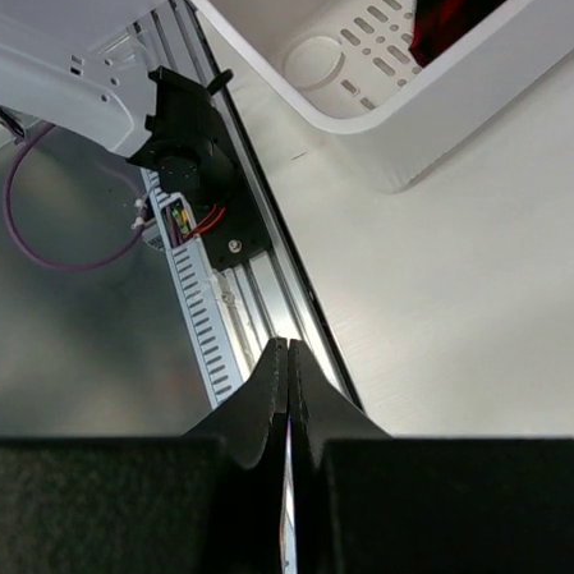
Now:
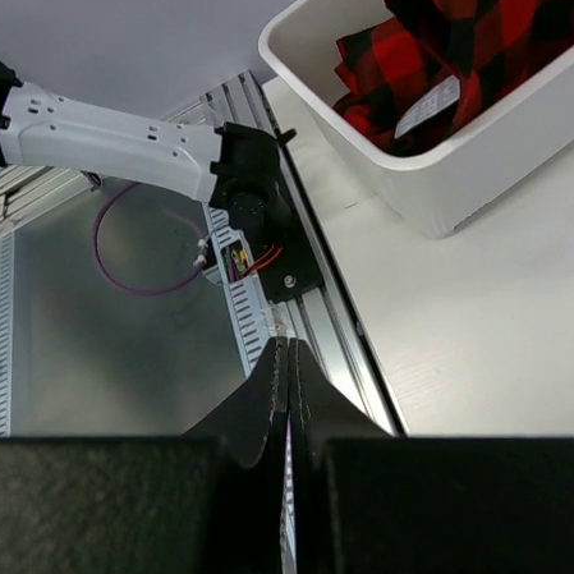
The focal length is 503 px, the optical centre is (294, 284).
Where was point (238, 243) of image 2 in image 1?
[179, 202]
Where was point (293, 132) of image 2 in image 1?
[230, 73]
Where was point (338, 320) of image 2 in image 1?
[287, 285]
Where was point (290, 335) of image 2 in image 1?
[239, 307]
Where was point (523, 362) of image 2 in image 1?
[481, 329]
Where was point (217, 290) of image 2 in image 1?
[160, 257]
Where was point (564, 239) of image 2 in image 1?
[526, 192]
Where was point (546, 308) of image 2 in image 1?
[506, 270]
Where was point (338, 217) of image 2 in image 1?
[284, 170]
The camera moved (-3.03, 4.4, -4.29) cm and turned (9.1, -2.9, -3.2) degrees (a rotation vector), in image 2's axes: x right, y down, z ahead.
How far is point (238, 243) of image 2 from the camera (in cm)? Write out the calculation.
In image 1: (179, 202)
Lens distortion: small
With the camera's turn undone = (179, 202) rotated by (-9.1, 2.9, 3.2) degrees = (209, 278)
Parallax in y = 278 - 243 = 35 px
Pixels from centre = 278 - 284 = -6 px
Depth = (focal length * move down - pixels from centre * move ahead) / parallax = (503 * 4.4 - (-6) * (-4.29)) / 35 = (2213.2 - 25.74) / 35 = 2187.46 / 35 = 62.5 cm
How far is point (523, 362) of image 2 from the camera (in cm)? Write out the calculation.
In image 1: (481, 329)
Lens distortion: small
With the camera's turn undone = (481, 329) rotated by (-9.1, 2.9, 3.2) degrees = (511, 425)
Parallax in y = 425 - 362 = 63 px
Pixels from centre = 425 - 284 = 141 px
Depth = (focal length * move down - pixels from centre * move ahead) / parallax = (503 * 4.4 - 141 * (-4.29)) / 63 = (2213.2 - (-604.89)) / 63 = 2818.09 / 63 = 44.7 cm
